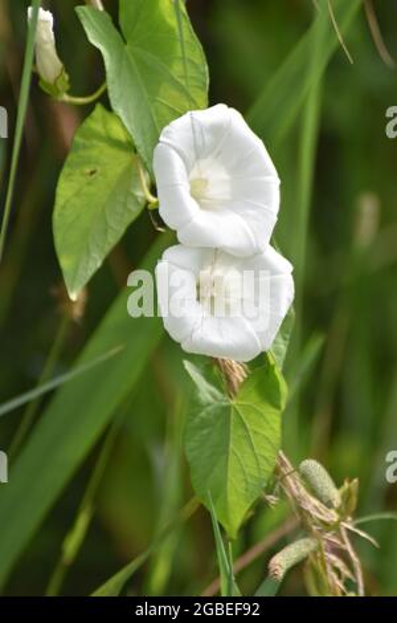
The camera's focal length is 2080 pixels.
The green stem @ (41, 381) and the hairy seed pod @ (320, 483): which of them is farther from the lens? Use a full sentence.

Of the green stem @ (41, 381) and the hairy seed pod @ (320, 483), the one sitting further away is the green stem.

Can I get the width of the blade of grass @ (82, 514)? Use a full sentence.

For the blade of grass @ (82, 514), the width is 6 millimeters.

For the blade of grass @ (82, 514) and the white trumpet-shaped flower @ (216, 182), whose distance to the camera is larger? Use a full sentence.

Comparing how far the blade of grass @ (82, 514) and the white trumpet-shaped flower @ (216, 182) are from the camera, the farther is the blade of grass.

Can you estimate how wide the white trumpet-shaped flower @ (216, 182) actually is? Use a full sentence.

The estimated width of the white trumpet-shaped flower @ (216, 182) is 52 millimeters.

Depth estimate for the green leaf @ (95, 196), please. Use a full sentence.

Along the camera's viewing axis, the green leaf @ (95, 196) is 724 millimeters out.

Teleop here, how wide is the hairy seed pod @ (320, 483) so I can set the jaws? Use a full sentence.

The hairy seed pod @ (320, 483) is roughly 8 millimeters across.

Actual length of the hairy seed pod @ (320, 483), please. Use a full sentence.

The span of the hairy seed pod @ (320, 483) along its longest direction is 20 millimeters.

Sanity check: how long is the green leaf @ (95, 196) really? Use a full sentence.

Measured end to end, the green leaf @ (95, 196) is approximately 65 millimeters.

